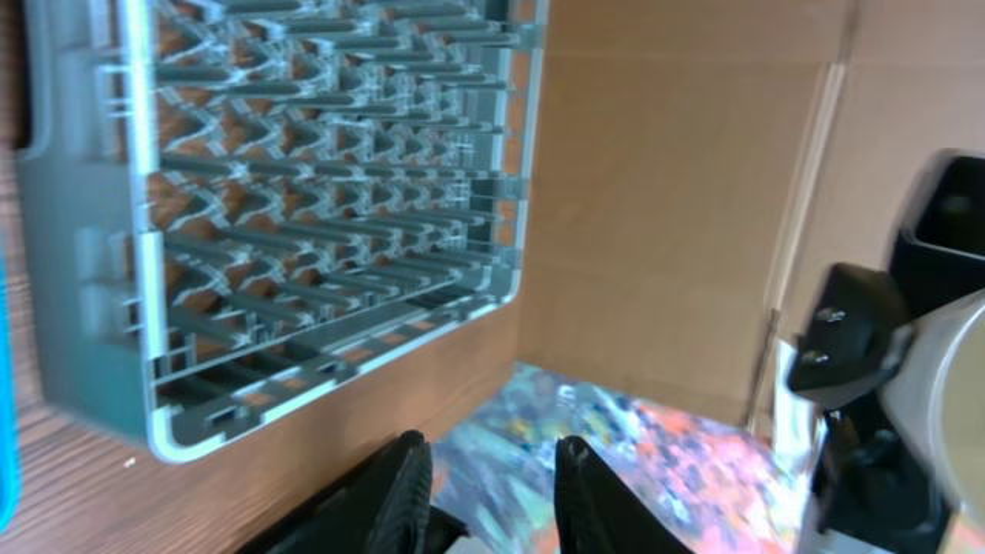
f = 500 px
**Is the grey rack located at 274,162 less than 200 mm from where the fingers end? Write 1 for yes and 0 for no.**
0

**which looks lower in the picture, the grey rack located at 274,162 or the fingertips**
the fingertips

